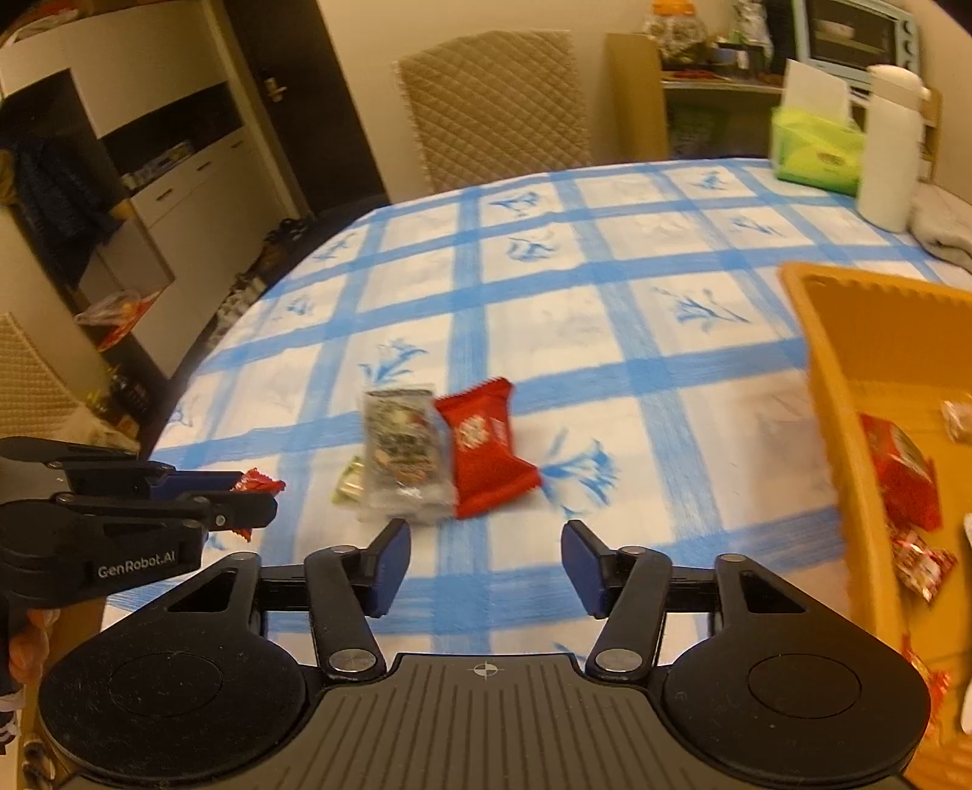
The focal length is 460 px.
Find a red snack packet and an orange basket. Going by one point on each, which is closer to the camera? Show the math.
Red snack packet: pixel (491, 476), depth ~ 21.9 cm
Orange basket: pixel (858, 313), depth ~ 18.9 cm
Depths: 18.9 < 21.9
Closer to the camera: orange basket
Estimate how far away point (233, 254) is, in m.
2.184
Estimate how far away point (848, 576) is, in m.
0.149
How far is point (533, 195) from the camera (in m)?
0.464
